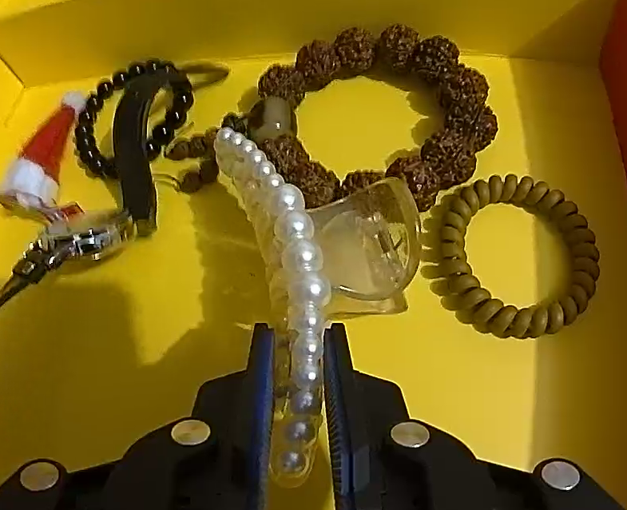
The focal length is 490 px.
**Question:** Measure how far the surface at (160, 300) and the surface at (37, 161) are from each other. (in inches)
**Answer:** about 3.4in

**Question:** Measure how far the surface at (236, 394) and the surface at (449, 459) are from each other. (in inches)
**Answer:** about 1.6in

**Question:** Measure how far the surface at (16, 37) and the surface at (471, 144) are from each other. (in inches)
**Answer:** about 9.4in

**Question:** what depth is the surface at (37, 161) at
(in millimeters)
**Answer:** about 190mm

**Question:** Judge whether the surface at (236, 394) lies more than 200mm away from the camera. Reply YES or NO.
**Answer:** NO

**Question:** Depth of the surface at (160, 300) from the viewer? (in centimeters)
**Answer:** about 17.6cm

